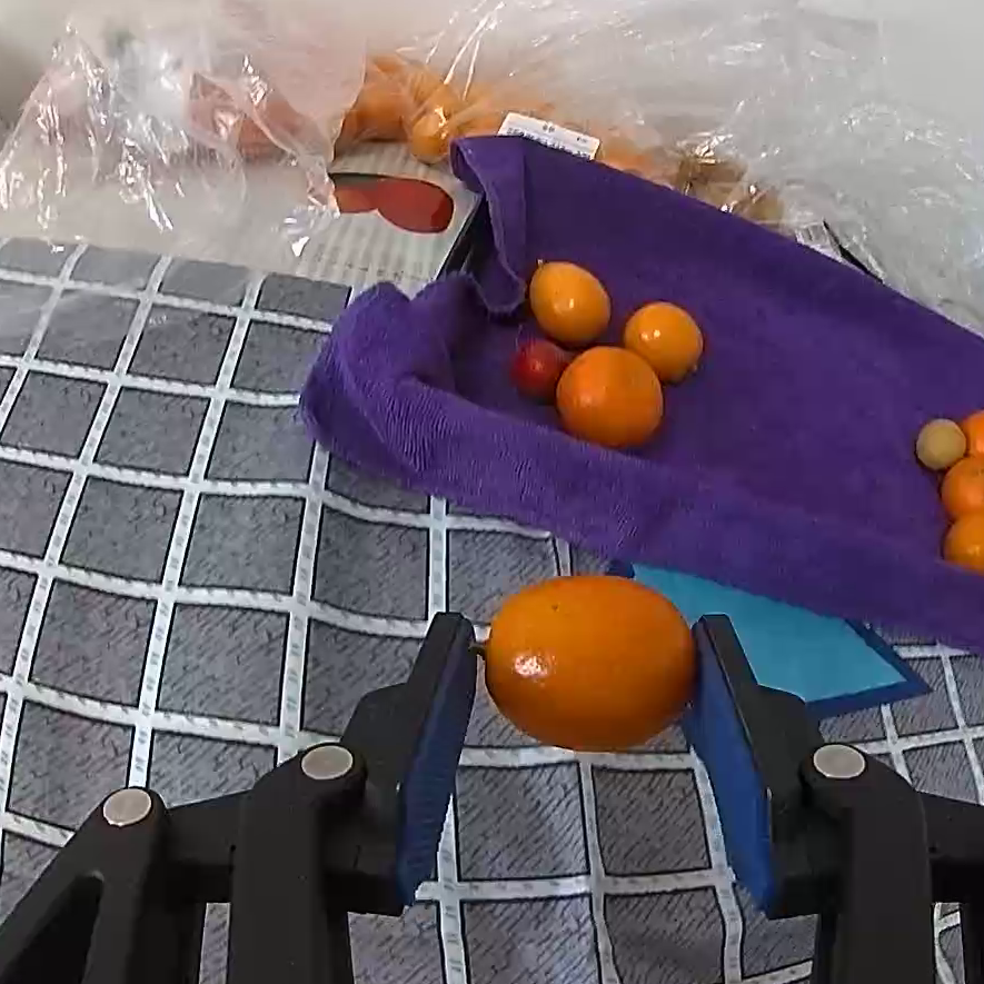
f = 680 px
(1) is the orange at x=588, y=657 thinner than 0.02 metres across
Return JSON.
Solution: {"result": false}
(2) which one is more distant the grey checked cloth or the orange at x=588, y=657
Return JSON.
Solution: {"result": "grey checked cloth"}
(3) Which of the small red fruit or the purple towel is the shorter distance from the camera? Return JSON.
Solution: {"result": "small red fruit"}
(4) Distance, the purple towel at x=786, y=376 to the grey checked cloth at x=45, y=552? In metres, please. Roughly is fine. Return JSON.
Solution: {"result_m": 0.33}
